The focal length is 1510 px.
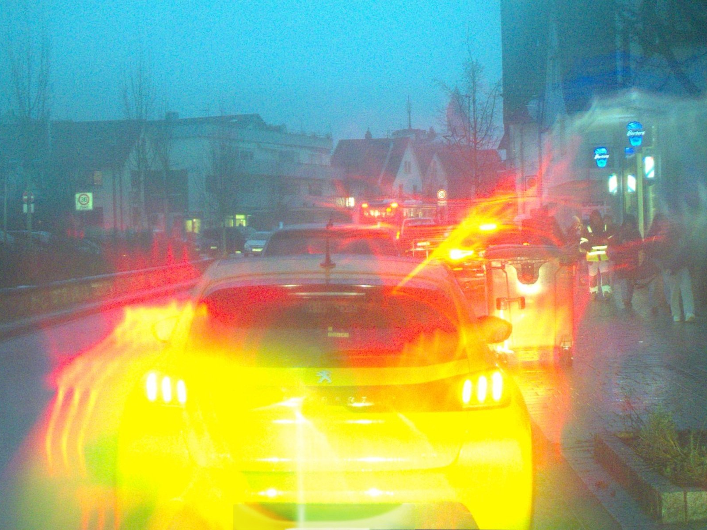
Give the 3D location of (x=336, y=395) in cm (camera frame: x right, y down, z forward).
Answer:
(-7, 49, 568)

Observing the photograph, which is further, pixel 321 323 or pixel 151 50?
pixel 151 50

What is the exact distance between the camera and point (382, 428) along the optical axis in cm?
562

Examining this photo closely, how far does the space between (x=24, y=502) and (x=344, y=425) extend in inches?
150

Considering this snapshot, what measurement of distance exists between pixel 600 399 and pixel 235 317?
781 centimetres

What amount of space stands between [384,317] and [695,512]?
2573 millimetres

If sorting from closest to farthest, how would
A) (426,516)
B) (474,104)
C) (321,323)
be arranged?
(426,516) → (321,323) → (474,104)

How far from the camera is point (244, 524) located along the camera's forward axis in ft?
18.5

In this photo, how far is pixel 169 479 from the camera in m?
5.74

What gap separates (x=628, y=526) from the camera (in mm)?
7989

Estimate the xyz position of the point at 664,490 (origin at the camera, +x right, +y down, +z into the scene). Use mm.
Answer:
(1707, 1227, 8294)

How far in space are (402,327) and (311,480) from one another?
0.66 metres

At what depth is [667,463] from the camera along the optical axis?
892cm

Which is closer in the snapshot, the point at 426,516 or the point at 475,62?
the point at 426,516

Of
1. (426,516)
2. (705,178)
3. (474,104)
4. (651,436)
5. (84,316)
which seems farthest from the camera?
(474,104)

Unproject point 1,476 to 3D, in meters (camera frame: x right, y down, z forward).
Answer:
(-2.24, 1.34, 9.69)

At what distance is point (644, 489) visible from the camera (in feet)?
28.3

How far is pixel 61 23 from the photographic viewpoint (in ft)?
98.9

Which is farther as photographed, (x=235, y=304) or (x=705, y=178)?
(x=705, y=178)

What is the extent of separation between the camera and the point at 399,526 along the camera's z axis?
18.5ft

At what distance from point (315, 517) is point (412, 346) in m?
0.76

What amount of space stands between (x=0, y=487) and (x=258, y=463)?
4.02 metres

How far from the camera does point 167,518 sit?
5686mm
